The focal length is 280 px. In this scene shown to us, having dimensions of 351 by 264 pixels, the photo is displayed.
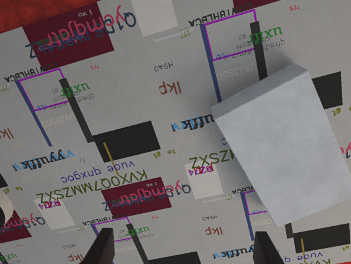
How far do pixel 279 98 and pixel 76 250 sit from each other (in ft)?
0.953

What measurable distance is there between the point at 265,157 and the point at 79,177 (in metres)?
0.190

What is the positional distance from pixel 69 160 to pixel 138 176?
0.072m

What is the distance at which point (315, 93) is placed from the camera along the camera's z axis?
214 millimetres

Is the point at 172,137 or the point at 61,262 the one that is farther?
the point at 61,262

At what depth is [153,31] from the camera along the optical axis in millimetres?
230

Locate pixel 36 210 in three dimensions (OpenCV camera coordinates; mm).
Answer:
(-157, 88, 314)

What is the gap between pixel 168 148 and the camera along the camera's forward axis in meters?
0.275

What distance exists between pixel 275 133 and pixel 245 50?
0.244 ft

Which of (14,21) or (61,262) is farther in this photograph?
(61,262)

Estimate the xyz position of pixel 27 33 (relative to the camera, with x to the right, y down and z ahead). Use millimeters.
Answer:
(-126, -84, 235)

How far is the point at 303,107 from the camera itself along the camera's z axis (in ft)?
0.716

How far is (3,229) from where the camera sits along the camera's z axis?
32.8cm

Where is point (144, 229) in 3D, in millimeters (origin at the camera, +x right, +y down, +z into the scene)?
(-35, 112, 319)

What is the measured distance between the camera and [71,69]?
0.247 metres

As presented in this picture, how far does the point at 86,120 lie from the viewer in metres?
0.266

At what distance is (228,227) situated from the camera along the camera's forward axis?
31.3 cm

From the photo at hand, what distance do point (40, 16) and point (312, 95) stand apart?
0.759 ft

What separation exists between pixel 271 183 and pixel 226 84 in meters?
0.099

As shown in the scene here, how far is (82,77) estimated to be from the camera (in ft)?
0.817
